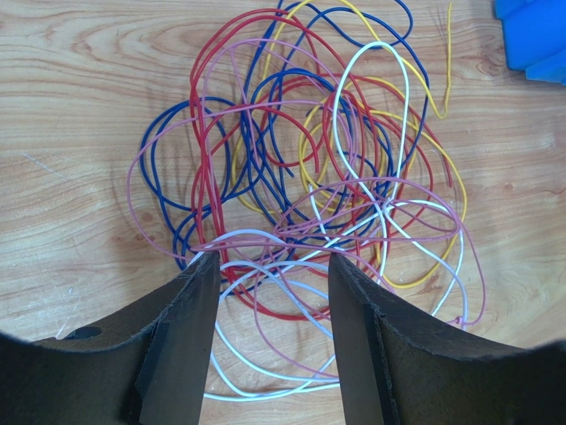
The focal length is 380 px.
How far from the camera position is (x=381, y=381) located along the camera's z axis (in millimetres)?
74

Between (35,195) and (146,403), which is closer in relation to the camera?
(146,403)

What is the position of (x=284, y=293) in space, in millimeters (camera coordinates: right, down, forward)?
(1, 48, 228)

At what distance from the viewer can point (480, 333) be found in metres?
0.287

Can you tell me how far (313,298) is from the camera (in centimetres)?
23.5

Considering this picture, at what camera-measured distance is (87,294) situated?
187 mm

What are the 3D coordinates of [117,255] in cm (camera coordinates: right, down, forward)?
(-8.5, 2.2, 19.3)

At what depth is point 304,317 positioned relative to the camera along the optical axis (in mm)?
230

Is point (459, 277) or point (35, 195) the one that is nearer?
point (35, 195)

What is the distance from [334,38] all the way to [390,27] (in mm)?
49

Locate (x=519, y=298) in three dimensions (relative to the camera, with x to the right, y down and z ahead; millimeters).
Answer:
(188, 68, 306)

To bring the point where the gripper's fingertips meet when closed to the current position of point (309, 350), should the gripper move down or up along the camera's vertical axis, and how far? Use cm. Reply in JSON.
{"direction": "down", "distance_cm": 6.4}

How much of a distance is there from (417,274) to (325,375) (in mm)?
96

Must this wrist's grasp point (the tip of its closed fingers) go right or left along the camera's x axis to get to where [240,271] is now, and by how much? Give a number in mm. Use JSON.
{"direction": "left", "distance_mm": 20}

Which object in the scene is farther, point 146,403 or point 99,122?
point 99,122

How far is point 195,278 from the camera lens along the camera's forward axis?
109 mm

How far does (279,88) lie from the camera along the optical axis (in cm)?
23.1

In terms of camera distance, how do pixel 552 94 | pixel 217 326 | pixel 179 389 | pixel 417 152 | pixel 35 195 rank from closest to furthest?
1. pixel 179 389
2. pixel 35 195
3. pixel 217 326
4. pixel 417 152
5. pixel 552 94

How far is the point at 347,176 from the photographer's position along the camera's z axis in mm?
245

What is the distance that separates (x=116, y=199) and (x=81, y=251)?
0.102 ft

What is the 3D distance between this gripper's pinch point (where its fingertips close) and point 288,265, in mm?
70

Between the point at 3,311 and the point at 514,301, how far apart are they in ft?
1.114

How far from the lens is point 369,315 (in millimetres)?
87

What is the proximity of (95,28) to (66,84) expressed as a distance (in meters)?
0.034

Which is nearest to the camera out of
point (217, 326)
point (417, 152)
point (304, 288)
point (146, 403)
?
point (146, 403)

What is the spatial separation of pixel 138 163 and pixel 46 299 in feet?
0.262

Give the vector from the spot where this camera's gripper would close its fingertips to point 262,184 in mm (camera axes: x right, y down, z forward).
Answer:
(-8, -37, 76)
